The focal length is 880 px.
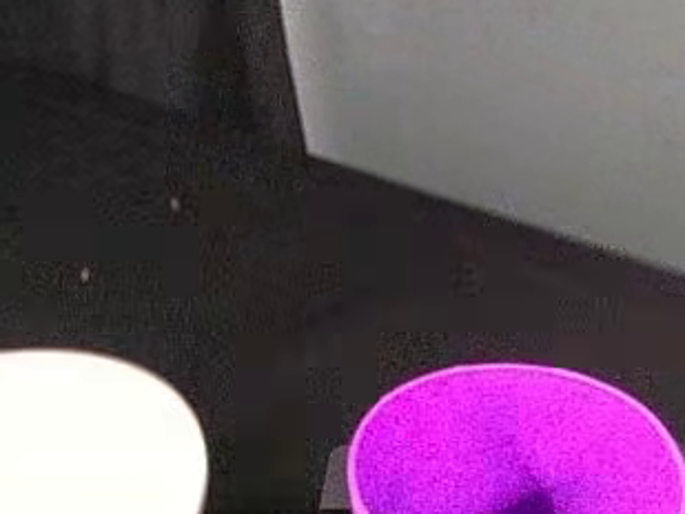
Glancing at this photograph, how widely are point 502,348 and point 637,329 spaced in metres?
0.07

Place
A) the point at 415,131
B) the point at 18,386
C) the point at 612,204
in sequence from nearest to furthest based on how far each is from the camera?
the point at 18,386
the point at 612,204
the point at 415,131

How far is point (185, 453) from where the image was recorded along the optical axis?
0.24m

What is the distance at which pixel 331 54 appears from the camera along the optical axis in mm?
1012

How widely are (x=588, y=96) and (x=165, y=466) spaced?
25.06 inches

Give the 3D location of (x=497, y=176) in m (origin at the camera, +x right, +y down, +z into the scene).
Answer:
(0.164, -0.086, 0.908)

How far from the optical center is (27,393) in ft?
0.92

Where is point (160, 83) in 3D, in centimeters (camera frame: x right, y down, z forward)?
(-20.4, -19.9, 100.3)

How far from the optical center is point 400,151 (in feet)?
3.27

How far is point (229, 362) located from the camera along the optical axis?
416 mm

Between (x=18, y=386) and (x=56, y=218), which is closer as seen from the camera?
(x=18, y=386)

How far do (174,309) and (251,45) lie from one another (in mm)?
540

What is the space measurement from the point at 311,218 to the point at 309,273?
0.207 feet

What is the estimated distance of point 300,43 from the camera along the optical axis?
1.04 m

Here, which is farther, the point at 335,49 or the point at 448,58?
the point at 335,49

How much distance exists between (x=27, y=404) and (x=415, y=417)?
0.531 ft

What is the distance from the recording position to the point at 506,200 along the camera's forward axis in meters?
0.91

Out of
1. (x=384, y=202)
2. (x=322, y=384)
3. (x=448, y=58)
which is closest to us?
(x=322, y=384)

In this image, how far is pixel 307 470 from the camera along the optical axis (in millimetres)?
353

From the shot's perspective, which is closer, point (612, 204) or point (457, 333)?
point (457, 333)

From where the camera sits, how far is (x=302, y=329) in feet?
1.42

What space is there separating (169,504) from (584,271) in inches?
11.18

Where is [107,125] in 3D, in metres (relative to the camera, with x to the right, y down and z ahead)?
(-0.184, -0.106, 0.708)
